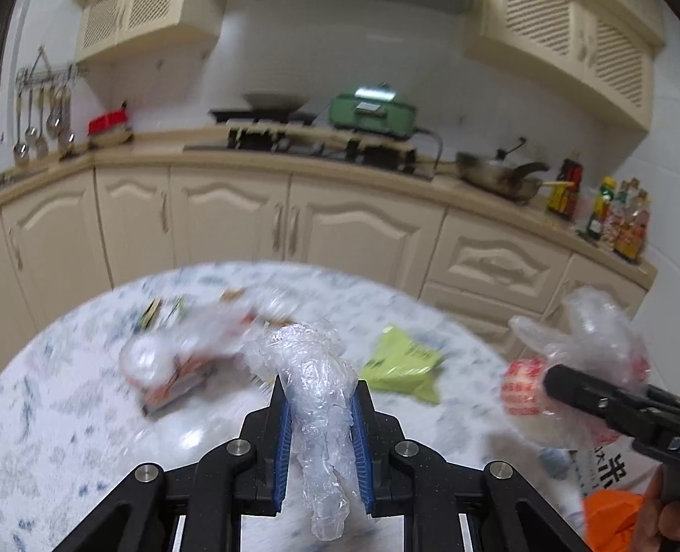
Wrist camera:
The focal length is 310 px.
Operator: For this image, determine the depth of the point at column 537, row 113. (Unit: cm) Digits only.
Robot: 100.3
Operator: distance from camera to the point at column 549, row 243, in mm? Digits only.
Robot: 721
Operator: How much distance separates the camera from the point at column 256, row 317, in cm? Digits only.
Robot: 25.4
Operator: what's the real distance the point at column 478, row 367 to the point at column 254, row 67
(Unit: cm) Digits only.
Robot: 143.8
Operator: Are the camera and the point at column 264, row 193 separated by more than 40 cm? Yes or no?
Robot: yes
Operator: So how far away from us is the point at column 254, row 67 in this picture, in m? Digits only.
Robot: 1.151
